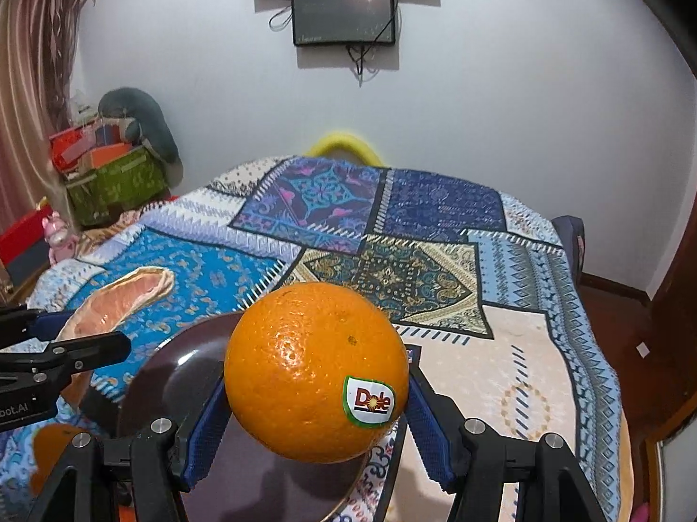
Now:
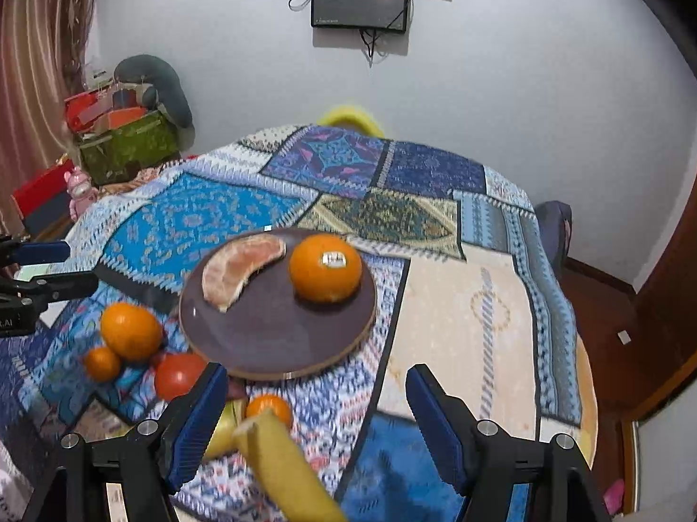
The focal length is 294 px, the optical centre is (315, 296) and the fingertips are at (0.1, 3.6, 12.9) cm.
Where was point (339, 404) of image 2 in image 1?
out of view
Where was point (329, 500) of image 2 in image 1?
out of view
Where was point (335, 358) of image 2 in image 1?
out of view
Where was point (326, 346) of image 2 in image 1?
[302, 508]
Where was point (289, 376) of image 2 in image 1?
out of view
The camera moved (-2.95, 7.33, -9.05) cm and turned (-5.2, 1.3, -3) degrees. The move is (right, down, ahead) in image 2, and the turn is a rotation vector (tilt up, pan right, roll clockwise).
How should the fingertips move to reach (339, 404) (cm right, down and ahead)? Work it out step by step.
Match in image 1: out of view, so can't triangulate
Depth by eye ~ 22.3 cm
Right of the camera ~ 1.9 cm
Down from the camera ~ 8.6 cm
From the fingertips = (right, down, depth) - fingertips = (1.9, 8.6, 22.3) - (0.1, 3.6, 12.9) = (1.8, 5.0, 9.4) cm
If I closed now, would that point be between the fingertips? no
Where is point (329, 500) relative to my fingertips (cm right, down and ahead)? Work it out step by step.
Match in image 1: out of view, so can't triangulate
Depth by eye ~ 15.3 cm
Right of the camera ~ 0.9 cm
Down from the camera ~ 12.9 cm
From the fingertips = (right, down, depth) - fingertips = (0.9, 12.9, 15.3) - (0.1, 3.6, 12.9) = (0.8, 9.3, 2.4) cm
If I closed now, would that point be between the fingertips? no
